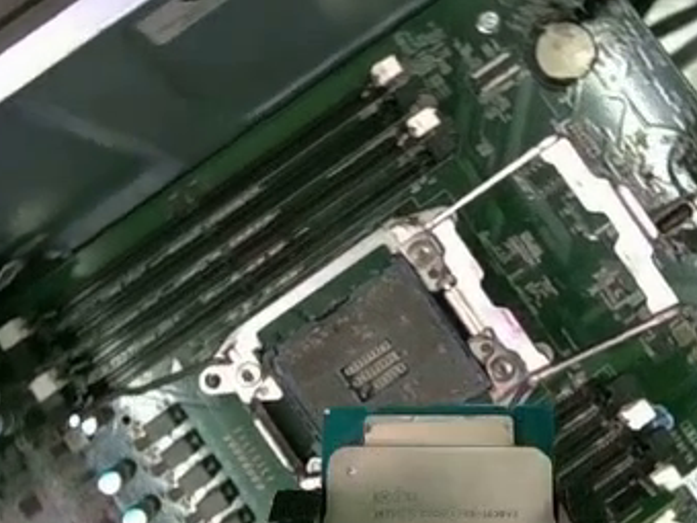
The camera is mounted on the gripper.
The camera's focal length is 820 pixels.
How far away does the thin locking lever @ x=613, y=339 sit from the point where this was shot? Use m. Digits only. -> 0.270
Checking: how far is the cpu cover @ x=599, y=224 from my camera right now? Use m. Digits only. -> 0.270
What's the depth of the point at x=109, y=240 in this frame? Use m. Digits only. -> 0.281
